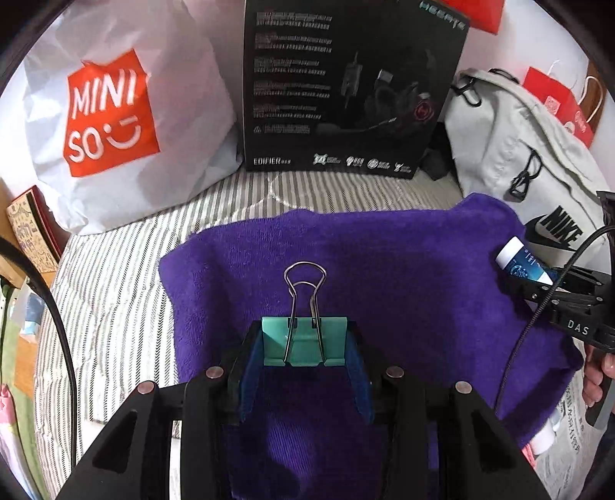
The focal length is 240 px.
(1) I need to know: is pixel column 258, row 230 over 100 mm from the camera?
Solution: Yes.
(2) I need to know: is pixel column 153, row 194 over 100 mm from the camera?
Solution: Yes.
(3) I need to know: is pixel column 374, row 203 over 100 mm from the camera?
Solution: Yes.
(4) I need to know: is pixel column 221, row 277 over 98 mm from the camera?
Solution: Yes.
(5) I need to know: is pixel column 356, row 189 over 500 mm from the camera?
Solution: No.
(6) I need to know: is pixel column 247, row 397 over 200 mm from the camera?
Solution: No.
(7) Looking at this photo, what's the depth of pixel column 255, row 354 (millimeters)?
Solution: 90
